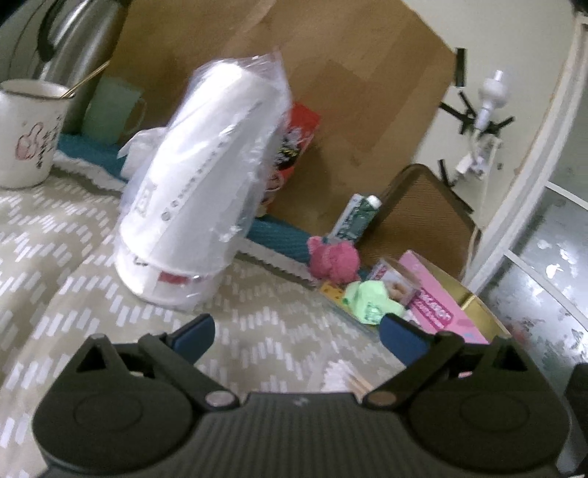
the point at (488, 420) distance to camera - 0.04 m
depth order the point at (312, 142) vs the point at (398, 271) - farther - the point at (312, 142)
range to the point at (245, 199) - 0.16 m
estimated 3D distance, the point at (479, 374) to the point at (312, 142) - 0.49 m
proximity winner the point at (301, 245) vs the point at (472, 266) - the point at (301, 245)
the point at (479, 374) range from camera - 0.06 m
